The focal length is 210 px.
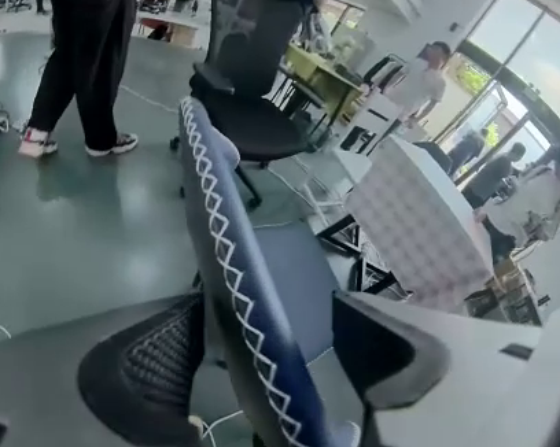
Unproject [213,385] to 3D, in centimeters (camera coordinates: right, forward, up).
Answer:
(-25.0, 69.2, -64.0)

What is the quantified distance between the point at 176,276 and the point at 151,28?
11.386ft

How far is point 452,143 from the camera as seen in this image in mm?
3022

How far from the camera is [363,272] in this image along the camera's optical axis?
4.227ft

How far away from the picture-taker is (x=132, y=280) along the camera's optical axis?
0.717 meters

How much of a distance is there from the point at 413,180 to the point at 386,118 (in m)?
0.650

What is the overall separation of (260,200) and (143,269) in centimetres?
67.7

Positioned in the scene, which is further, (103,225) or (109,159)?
(109,159)

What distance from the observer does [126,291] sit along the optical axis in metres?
0.687

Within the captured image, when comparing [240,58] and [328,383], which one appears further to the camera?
[328,383]

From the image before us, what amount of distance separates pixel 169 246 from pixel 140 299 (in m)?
0.258

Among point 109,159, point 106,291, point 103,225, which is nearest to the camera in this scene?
point 106,291

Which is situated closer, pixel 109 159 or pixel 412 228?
pixel 412 228

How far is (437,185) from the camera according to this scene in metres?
0.739

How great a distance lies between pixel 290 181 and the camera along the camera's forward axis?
59.42 inches

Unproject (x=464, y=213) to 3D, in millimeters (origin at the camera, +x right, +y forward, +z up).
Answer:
(869, 797, 24)

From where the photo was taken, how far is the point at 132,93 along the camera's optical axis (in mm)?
1212

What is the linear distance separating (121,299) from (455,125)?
4895 millimetres

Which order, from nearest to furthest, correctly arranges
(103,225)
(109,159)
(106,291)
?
(106,291)
(103,225)
(109,159)

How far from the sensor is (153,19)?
5.841ft

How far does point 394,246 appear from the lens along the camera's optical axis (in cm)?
83.2

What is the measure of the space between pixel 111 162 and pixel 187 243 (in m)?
0.621

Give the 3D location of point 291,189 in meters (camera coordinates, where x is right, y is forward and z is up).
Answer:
(0.084, 1.467, 0.240)
